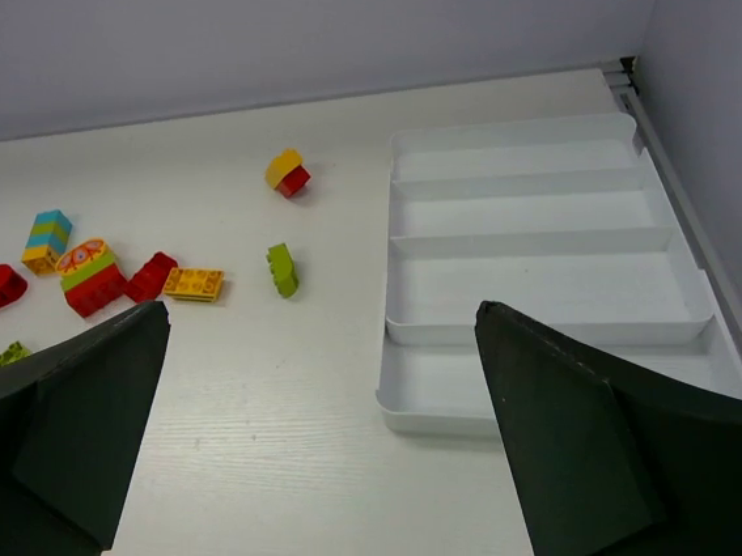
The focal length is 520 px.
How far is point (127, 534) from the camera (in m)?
0.421
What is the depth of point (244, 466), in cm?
43.7
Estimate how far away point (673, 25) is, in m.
0.573
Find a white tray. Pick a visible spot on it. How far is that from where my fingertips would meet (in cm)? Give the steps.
Where the fingertips would meet: at (318, 312), depth ≈ 14.9 cm
White tray: at (542, 216), depth ≈ 53.2 cm
Forward = object depth − fingertip depth = 53.2 − 14.9 = 38.3 cm
Right of the fingertips ≈ 23.1 cm
Down from the fingertips ≈ -4.5 cm
Distance = √(forward² + right² + down²) = √(38.3² + 23.1² + (-4.5)²) = 45.0 cm
